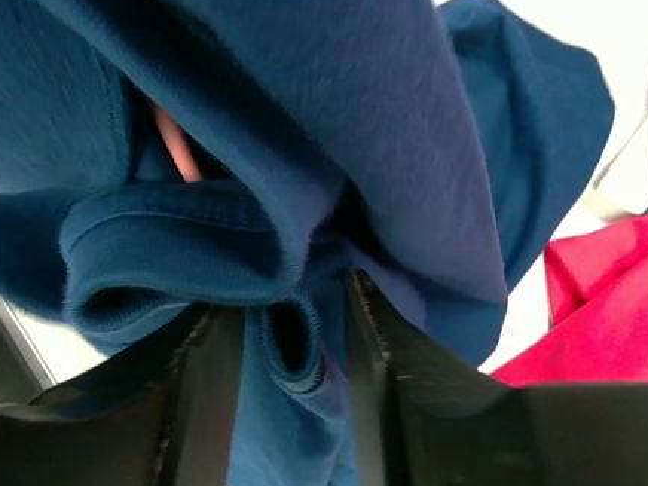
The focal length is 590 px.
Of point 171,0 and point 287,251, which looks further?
point 287,251

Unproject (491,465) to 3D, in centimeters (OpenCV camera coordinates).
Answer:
(1.1, 1.4, 3.9)

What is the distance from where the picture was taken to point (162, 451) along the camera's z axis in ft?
0.244

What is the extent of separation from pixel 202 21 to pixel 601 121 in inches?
13.23

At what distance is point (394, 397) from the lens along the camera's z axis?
74 millimetres

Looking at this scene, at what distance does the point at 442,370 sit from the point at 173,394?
1.48 inches

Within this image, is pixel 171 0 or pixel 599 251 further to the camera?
pixel 599 251

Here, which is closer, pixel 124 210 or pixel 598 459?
pixel 598 459

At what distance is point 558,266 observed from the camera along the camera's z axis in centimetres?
34.8

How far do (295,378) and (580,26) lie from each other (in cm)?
37.2

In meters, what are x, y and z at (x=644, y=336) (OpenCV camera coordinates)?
(0.159, 0.046, 0.295)

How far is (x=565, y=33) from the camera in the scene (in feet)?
1.315

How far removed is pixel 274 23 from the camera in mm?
91

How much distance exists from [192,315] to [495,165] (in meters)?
0.295

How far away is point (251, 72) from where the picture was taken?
0.098m

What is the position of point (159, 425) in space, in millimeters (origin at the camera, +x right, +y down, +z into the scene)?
(-20, 22, 73)

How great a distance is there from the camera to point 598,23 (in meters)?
0.399

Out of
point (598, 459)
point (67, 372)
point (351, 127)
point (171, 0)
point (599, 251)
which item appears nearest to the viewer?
point (598, 459)

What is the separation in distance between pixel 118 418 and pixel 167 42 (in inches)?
2.38

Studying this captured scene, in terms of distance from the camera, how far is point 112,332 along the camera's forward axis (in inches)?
5.20

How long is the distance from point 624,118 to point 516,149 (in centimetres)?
7.6

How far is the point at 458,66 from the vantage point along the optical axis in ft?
1.263

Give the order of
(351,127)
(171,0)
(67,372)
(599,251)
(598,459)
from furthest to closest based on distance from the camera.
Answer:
1. (67,372)
2. (599,251)
3. (351,127)
4. (171,0)
5. (598,459)
